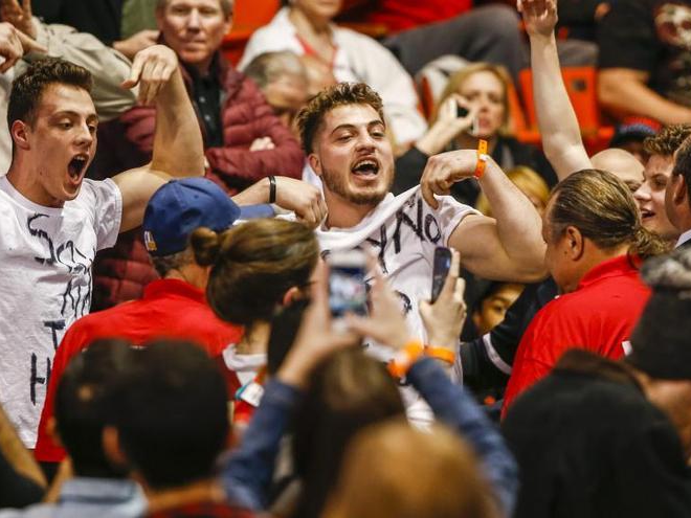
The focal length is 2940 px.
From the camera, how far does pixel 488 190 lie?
1025 centimetres

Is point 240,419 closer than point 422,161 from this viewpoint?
Yes

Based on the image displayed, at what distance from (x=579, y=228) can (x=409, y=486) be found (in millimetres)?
5074

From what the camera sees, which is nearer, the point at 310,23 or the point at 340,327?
the point at 340,327

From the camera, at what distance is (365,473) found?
4.76 m

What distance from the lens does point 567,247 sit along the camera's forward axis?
9.72 meters

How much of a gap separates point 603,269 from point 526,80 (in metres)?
7.31

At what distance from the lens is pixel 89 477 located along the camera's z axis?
6.21 metres

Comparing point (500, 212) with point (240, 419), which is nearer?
point (240, 419)

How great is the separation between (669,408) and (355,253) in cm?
92

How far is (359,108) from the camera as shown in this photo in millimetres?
10977

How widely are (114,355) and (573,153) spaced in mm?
4820

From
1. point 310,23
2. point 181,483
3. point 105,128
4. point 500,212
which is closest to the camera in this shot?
point 181,483

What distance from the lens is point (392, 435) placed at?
4.78 metres

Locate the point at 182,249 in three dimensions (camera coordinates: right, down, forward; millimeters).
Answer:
(-498, -29, 8997)

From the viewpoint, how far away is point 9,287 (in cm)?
980

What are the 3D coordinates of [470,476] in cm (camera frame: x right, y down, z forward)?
(20, 35, 479)

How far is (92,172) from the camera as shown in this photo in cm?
1239

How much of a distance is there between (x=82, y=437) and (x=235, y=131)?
659 centimetres

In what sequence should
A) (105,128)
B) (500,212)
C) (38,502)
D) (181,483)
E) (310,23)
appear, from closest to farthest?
(181,483) → (38,502) → (500,212) → (105,128) → (310,23)

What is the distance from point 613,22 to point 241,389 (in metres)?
9.38

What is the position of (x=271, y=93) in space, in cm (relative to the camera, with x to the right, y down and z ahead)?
(-35, -78, 1390)

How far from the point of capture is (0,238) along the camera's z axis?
978 cm
